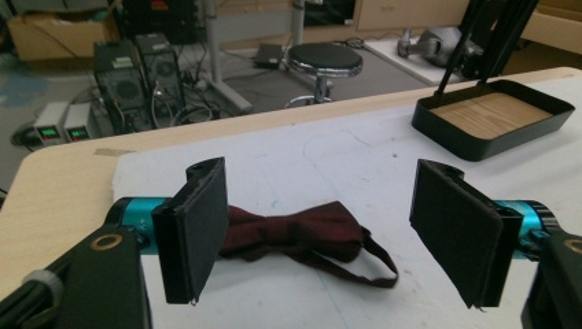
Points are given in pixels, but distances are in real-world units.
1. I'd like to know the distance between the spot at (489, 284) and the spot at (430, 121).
Roughly 0.309 meters.
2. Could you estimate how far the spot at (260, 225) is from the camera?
Roughly 0.205 meters.
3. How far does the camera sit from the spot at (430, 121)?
Roughly 0.346 meters.
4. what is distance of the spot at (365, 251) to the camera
Roughly 0.220 meters.
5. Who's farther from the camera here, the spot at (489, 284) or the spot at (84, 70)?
The spot at (84, 70).
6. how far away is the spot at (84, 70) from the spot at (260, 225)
Roughly 2.330 meters.
